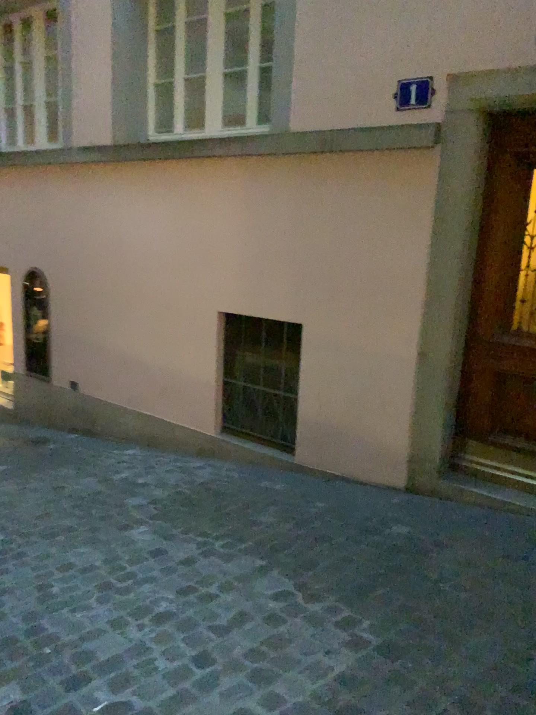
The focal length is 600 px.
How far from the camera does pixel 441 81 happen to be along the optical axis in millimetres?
3117

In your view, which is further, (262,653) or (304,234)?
(304,234)

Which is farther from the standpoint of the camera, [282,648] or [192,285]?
[192,285]

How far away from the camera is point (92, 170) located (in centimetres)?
495

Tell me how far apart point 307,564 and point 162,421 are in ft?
7.68

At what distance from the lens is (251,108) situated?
13.5ft

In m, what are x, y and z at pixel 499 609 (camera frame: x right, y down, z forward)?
(0.90, 1.00, 2.30)

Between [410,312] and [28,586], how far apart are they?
7.85 feet

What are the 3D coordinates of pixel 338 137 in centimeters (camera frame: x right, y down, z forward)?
(42, -126, 351)

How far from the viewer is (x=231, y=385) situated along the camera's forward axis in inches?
176

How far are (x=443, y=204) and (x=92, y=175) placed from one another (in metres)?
3.06

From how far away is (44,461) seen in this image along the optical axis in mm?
4543

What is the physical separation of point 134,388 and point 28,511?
1.59m

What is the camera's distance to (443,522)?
3.07m

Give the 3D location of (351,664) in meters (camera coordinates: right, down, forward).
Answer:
(0.29, 1.07, 2.02)

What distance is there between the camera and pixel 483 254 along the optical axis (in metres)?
3.34

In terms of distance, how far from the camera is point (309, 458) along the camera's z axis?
3938 millimetres

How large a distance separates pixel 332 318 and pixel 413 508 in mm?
1217

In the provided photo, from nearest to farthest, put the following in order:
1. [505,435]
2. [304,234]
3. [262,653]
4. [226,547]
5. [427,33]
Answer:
[262,653]
[226,547]
[427,33]
[505,435]
[304,234]

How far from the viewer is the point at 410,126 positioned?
3.24 m

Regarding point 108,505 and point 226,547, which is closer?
point 226,547

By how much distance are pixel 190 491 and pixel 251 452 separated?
2.29 feet

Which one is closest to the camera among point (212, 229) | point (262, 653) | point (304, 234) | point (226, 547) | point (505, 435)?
point (262, 653)
